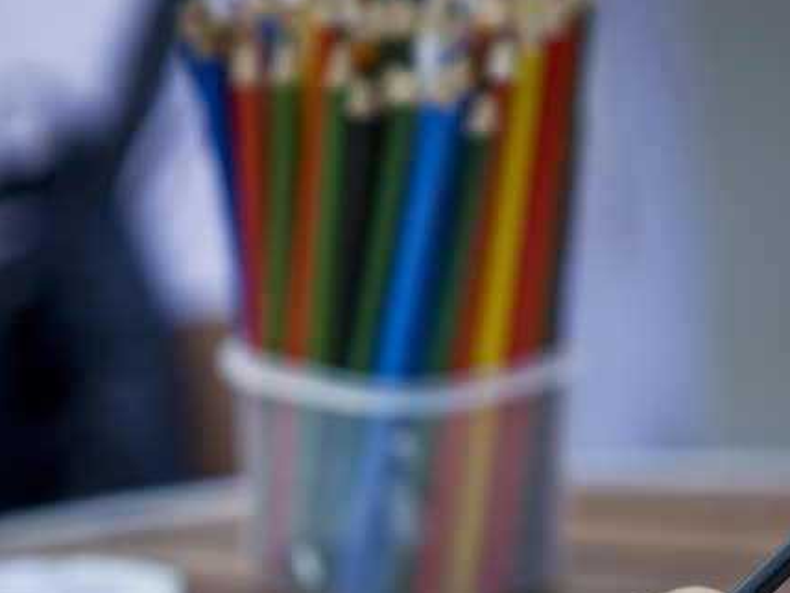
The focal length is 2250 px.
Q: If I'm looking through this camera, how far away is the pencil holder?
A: It's about 66.9 cm away.
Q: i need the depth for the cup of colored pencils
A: The depth is 65.5 cm.
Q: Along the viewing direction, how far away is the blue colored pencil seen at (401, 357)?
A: Approximately 66.1 cm.
